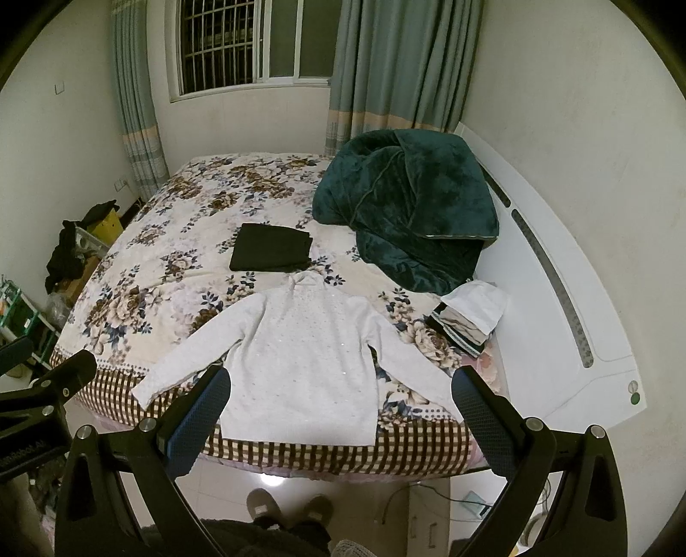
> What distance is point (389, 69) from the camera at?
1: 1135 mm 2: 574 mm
1: 1135 mm
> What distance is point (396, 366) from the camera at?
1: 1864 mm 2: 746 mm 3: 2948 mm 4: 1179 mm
2: 746 mm
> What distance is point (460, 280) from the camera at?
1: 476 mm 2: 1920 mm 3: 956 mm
3: 956 mm
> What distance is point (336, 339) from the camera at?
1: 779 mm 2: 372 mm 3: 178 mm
1: 779 mm
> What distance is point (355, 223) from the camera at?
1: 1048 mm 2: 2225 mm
1: 1048 mm
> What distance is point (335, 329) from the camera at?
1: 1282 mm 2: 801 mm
2: 801 mm
